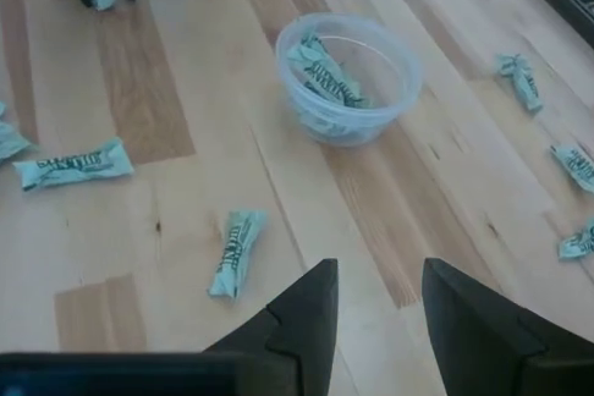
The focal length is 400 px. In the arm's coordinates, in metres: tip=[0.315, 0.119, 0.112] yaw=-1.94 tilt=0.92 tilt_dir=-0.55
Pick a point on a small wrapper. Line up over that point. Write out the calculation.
Small wrapper: at (104, 164)
Spot straight below the gripper: (307, 359)
Error right in the image ~ -0.133 m
Error up in the image ~ 0.107 m
Image right, in the arm's axes = (cos(yaw), sin(yaw)) = (cos(-1.94), sin(-1.94)) = (-0.361, -0.933)
Image up, in the arm's axes = (-sin(yaw), cos(yaw)) = (0.933, -0.361)
Move = error right * image right + error up * image up = -0.133 * (-0.361, -0.933) + 0.107 * (0.933, -0.361) = (0.148, 0.085) m
Goal = tip + move = (0.315, 0.119) + (0.148, 0.085) = (0.463, 0.204) m
Length of the move = sqrt(0.148**2 + 0.085**2) = 0.171 m
Lined up before the move (within 0.02 m)? 0.171 >= 0.02, so no
